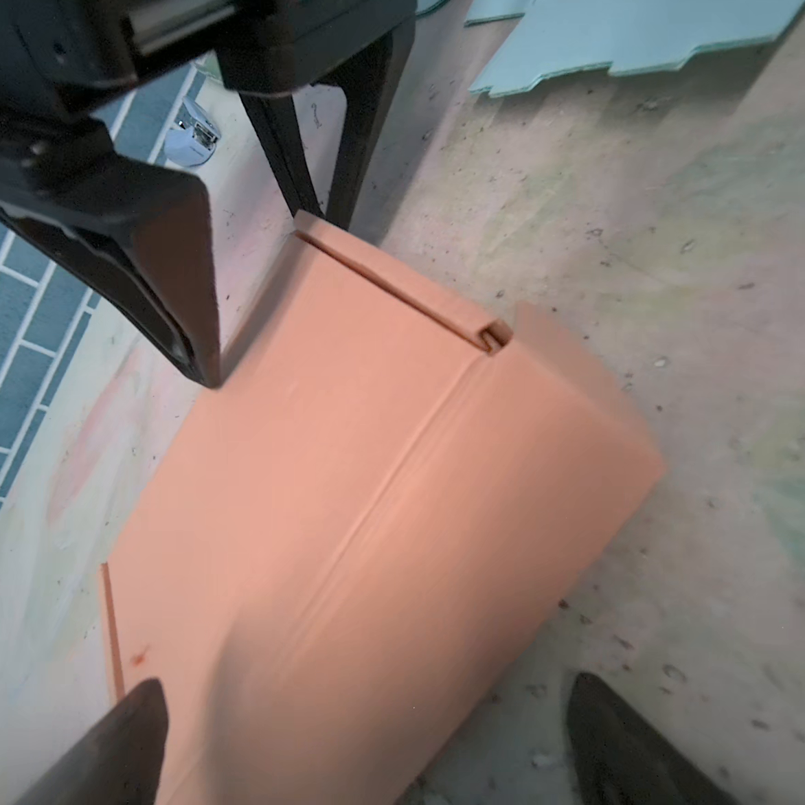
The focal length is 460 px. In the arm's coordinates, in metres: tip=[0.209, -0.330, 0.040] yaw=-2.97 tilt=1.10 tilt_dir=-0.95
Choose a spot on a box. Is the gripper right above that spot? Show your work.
Box: at (384, 500)
Spot straight below the gripper: (368, 699)
Error right in the image ≈ 0.018 m
Error up in the image ≈ 0.032 m
Image right, in the arm's axes = (cos(yaw), sin(yaw)) = (cos(-2.97), sin(-2.97)) = (-0.985, -0.171)
Image up, in the arm's axes = (-sin(yaw), cos(yaw)) = (0.171, -0.985)
Move = error right * image right + error up * image up = 0.018 * (-0.985, -0.171) + 0.032 * (0.171, -0.985) = (-0.012, -0.035) m
New position = tip + move = (0.209, -0.330) + (-0.012, -0.035) = (0.197, -0.365) m
Length of the move = sqrt((-0.012)^2 + (-0.035)^2) = 0.037 m
Lined up (within 0.02 m)? 0.037 >= 0.02, so no
